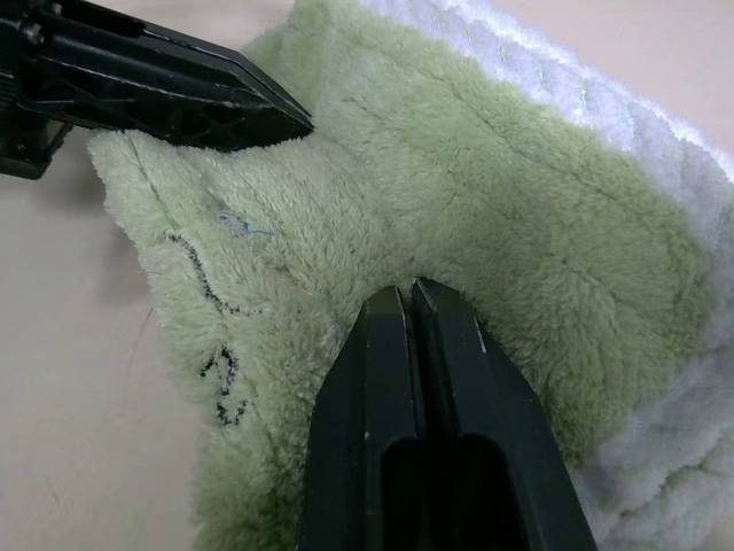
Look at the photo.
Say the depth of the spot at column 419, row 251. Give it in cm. 9.8 cm
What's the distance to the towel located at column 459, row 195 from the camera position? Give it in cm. 9.5 cm
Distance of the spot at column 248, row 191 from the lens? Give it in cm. 10.6 cm
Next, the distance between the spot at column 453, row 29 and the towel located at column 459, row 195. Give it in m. 0.044 m
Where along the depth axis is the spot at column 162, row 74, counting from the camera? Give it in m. 0.110 m
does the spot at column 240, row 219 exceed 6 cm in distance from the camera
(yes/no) yes
